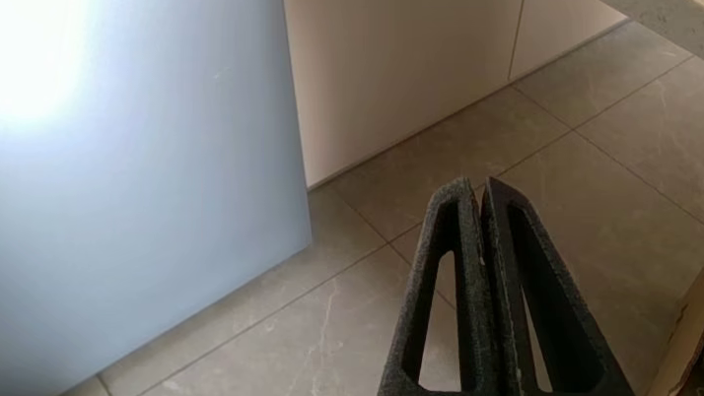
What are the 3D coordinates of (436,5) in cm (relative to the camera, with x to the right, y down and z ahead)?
(16.9, -38.4, 127.4)

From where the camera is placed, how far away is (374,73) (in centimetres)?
128.6

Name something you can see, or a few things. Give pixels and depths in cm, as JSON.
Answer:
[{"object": "lowest door", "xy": [38, 138], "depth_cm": 85.5}]

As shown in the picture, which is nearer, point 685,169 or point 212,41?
point 212,41

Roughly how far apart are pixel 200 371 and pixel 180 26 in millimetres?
650

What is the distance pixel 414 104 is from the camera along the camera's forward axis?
1.431 metres

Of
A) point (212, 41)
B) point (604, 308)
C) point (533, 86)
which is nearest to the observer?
point (212, 41)

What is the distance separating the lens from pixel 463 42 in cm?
140.1

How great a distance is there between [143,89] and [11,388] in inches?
22.40

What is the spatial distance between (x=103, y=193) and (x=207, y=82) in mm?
221

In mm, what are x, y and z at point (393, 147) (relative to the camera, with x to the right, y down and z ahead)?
(105, -126, 1581)

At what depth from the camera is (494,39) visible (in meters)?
1.471

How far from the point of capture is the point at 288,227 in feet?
4.197

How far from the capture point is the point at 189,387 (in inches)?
47.20

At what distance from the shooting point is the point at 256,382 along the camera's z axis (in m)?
1.199

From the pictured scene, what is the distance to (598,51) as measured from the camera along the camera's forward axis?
182.7cm

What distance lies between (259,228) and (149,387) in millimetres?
351

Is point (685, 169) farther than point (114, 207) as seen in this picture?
Yes
